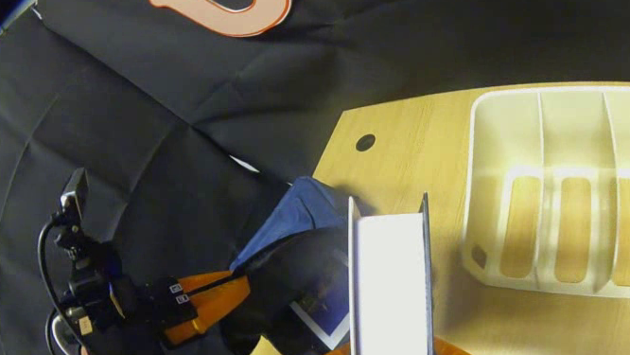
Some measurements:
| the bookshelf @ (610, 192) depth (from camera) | 28.0 cm |
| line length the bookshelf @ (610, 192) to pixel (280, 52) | 68.9 cm |
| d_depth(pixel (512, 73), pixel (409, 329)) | 37.2 cm |
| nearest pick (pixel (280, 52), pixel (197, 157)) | pixel (280, 52) |
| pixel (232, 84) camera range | 75.0 cm |
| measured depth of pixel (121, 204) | 83.7 cm |
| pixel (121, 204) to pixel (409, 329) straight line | 99.5 cm |
